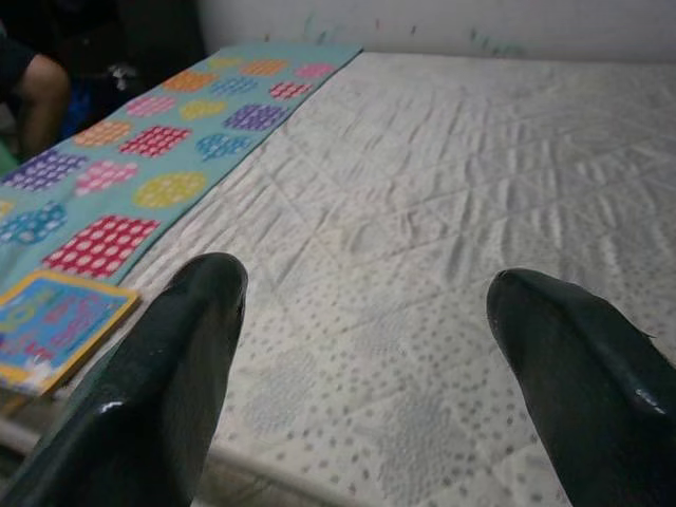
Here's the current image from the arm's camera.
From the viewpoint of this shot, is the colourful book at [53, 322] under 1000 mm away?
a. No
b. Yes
b
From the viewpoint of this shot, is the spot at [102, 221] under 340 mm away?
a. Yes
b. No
b
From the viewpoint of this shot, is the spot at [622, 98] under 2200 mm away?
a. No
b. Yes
b
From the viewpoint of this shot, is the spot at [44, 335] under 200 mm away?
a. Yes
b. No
b
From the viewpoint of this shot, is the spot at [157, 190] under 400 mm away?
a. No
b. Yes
a
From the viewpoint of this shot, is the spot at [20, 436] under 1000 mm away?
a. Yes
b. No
a
